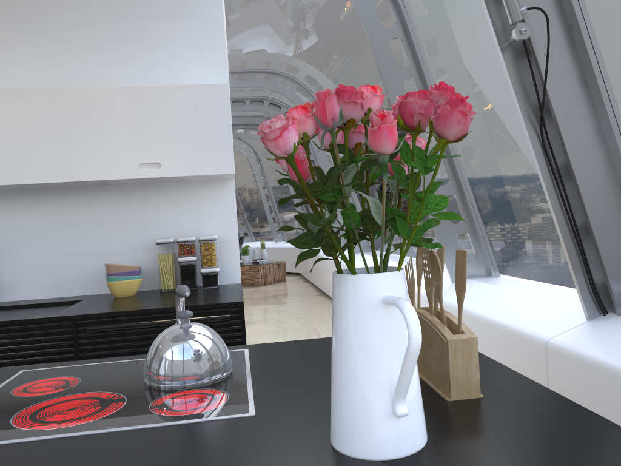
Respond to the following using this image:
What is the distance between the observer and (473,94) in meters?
3.29

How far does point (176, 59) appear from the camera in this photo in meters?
3.35

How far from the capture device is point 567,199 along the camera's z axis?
235cm

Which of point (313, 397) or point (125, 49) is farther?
point (125, 49)

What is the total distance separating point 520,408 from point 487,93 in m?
2.50

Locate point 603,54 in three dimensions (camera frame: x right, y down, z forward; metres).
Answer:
(1.19, -0.73, 2.19)

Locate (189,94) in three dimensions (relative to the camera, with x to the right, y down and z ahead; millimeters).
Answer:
(-681, -777, 3028)

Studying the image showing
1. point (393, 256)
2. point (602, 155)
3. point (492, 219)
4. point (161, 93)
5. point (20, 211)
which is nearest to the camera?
point (602, 155)

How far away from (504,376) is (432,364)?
0.57 ft

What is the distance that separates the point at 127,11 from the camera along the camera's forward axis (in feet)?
10.8

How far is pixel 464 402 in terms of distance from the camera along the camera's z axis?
105cm

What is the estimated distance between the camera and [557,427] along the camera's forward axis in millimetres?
910

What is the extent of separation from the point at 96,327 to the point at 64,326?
0.50 feet

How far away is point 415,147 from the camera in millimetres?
809

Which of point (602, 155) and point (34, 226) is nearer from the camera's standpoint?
point (602, 155)

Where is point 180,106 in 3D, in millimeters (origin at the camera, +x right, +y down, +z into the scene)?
(-731, -710, 3022)

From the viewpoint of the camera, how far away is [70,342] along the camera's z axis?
2.51 m

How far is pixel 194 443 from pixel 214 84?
2456 millimetres

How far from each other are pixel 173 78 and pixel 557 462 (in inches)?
123

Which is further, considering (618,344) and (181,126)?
(181,126)

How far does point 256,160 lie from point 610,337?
11.2 metres

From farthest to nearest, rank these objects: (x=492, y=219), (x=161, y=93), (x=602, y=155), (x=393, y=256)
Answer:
(x=393, y=256), (x=492, y=219), (x=161, y=93), (x=602, y=155)

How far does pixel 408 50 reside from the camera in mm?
3839
